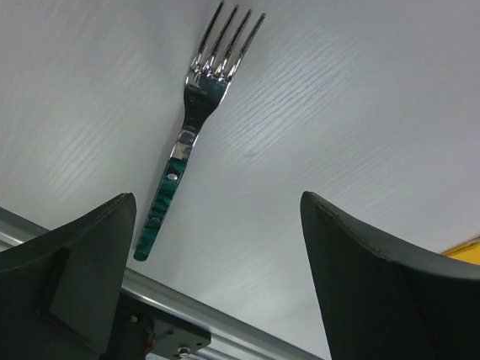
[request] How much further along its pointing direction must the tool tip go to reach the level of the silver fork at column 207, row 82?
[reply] Still 2.6 inches.
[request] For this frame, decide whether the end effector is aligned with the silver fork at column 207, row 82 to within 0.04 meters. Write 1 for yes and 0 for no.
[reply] 1
